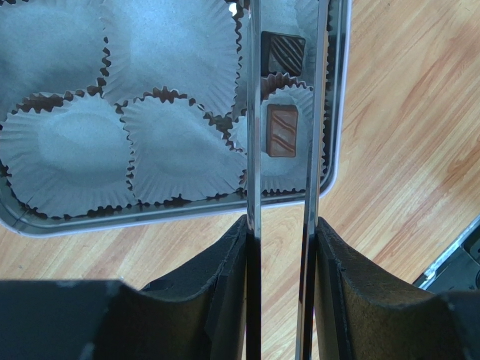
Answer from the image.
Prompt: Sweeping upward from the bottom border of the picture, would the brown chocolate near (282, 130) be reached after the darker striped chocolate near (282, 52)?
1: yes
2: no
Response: 2

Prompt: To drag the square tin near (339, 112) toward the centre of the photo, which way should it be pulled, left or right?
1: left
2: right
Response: 1

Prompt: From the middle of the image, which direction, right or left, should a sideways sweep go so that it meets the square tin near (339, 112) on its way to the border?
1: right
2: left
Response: 1

